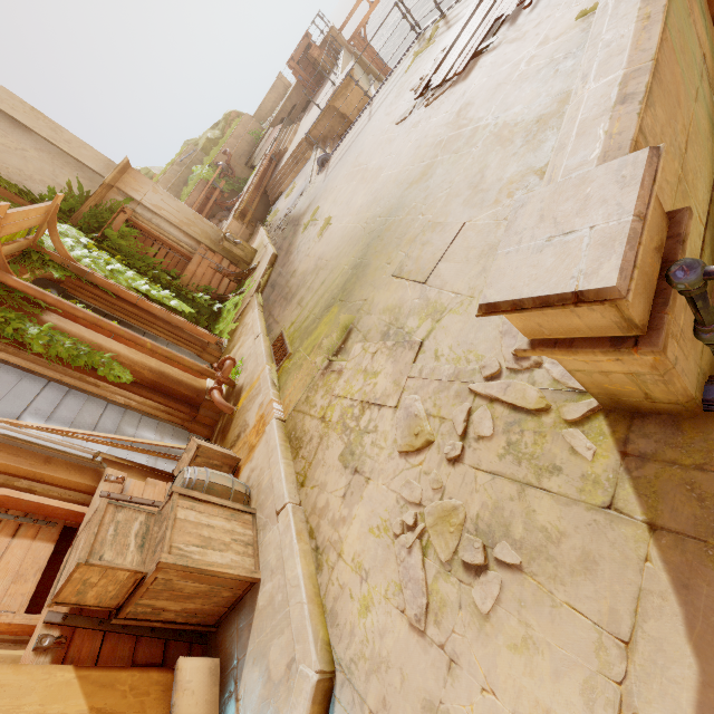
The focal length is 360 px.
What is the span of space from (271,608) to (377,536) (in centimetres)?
126

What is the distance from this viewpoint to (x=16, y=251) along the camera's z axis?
6879mm

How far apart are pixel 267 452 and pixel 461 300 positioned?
3096 millimetres

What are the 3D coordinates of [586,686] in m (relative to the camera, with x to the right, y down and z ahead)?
(1.02, 1.47, 1.59)

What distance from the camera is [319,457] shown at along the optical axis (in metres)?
4.01

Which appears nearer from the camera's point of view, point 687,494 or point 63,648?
point 687,494

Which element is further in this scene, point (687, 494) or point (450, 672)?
point (450, 672)

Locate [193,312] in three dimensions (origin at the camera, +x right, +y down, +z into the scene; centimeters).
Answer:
(-479, -129, 1047)

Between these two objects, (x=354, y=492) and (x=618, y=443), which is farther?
(x=354, y=492)

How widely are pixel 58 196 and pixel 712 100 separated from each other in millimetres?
9668

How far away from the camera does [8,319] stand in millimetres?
5281

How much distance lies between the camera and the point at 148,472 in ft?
16.4

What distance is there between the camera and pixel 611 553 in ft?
5.71

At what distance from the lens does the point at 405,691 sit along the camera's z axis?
85.0 inches

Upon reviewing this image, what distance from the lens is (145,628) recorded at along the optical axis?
344cm

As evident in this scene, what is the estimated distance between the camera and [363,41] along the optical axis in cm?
2227

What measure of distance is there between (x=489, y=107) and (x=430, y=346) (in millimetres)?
3813

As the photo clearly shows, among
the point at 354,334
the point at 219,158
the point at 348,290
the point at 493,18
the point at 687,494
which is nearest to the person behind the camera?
the point at 687,494

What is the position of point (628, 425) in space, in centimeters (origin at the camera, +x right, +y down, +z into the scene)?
(148, 37, 194)

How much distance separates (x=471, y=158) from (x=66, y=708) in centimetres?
656

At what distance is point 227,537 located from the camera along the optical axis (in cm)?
366

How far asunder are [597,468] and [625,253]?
1.33 m

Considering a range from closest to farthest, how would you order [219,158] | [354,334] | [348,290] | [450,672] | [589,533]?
[589,533] → [450,672] → [354,334] → [348,290] → [219,158]
